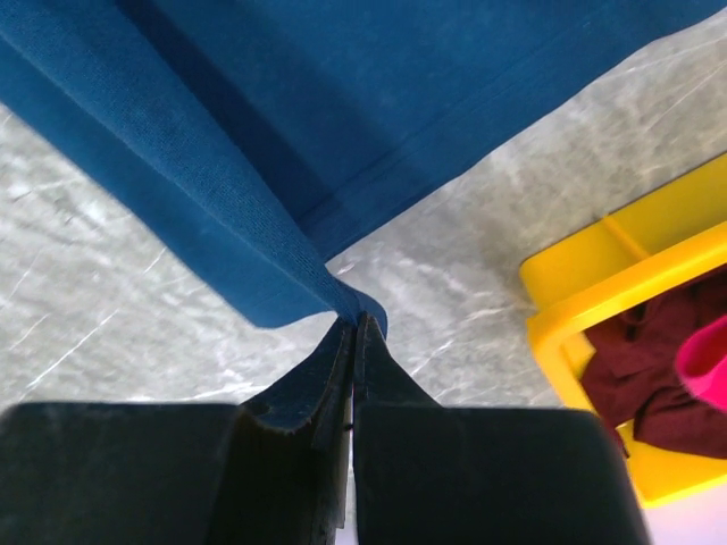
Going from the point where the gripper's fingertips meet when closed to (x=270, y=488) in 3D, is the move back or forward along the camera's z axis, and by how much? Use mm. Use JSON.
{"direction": "back", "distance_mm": 104}

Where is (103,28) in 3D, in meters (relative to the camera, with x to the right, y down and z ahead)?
(-0.094, -0.085, 0.155)

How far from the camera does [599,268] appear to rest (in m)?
0.214

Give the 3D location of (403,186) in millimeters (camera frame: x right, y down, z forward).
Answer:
(15, -40, 212)

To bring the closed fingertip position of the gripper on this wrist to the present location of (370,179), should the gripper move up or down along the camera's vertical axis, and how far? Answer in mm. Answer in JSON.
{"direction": "up", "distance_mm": 60}

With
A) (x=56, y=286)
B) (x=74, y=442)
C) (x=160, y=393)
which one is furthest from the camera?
(x=160, y=393)

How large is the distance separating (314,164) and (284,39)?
0.052 m

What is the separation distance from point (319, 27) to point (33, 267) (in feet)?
0.585

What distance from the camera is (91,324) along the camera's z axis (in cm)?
24.2

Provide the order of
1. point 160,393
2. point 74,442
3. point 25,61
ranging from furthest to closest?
point 160,393
point 25,61
point 74,442

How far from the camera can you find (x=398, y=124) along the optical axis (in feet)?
0.637

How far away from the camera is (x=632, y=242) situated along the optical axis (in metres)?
0.203

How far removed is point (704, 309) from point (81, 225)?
313 mm

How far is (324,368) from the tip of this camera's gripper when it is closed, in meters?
0.052

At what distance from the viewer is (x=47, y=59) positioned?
0.154 m

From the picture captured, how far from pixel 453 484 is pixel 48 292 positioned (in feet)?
0.853

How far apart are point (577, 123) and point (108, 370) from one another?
11.40 inches

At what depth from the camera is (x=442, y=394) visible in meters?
0.319

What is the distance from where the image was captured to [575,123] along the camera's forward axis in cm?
20.4

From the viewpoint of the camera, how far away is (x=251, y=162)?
0.644 feet

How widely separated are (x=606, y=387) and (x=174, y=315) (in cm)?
29.2

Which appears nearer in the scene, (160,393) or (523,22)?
(523,22)

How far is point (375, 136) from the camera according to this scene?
0.644 feet

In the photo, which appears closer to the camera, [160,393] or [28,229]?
[28,229]

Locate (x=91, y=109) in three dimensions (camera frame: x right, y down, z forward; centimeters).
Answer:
(-10.6, -6.1, 16.7)

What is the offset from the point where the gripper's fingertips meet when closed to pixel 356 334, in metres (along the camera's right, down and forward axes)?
(0.001, -0.001, -0.025)
